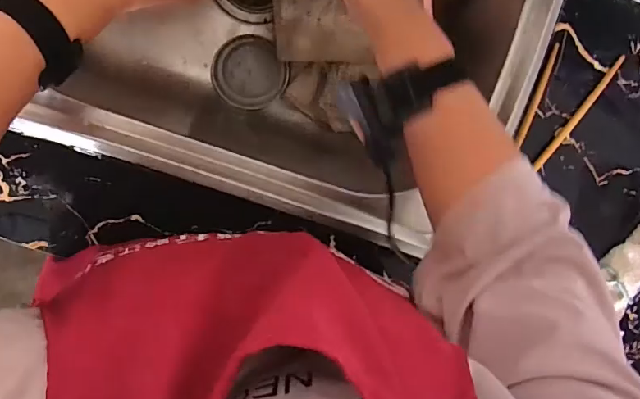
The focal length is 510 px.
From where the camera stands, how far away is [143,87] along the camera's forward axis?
54.4cm

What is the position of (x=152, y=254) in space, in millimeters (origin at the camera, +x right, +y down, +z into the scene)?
(-106, 35, 308)

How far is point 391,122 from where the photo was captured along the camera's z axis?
351mm

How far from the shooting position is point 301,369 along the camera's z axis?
0.675 feet

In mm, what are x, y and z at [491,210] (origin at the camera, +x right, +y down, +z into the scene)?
(107, 6, 299)

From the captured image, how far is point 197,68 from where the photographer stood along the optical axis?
544mm

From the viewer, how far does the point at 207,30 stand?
0.54 metres

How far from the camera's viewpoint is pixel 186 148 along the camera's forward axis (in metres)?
0.39

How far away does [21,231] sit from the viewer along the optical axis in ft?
1.26

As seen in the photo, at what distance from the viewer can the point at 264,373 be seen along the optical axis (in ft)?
0.68

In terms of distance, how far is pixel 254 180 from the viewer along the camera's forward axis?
401 millimetres
